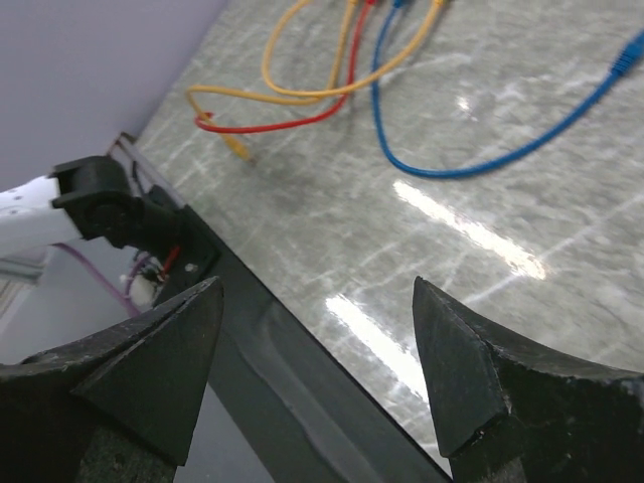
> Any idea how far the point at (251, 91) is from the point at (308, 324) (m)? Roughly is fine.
0.35 m
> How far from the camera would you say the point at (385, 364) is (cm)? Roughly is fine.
Close to 34 cm.
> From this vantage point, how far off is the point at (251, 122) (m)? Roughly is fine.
Somewhere near 0.53 m.
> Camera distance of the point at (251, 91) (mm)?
556 mm, roughly.
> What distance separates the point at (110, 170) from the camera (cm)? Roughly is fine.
Estimated at 44 cm.
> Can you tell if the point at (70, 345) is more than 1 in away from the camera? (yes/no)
Yes
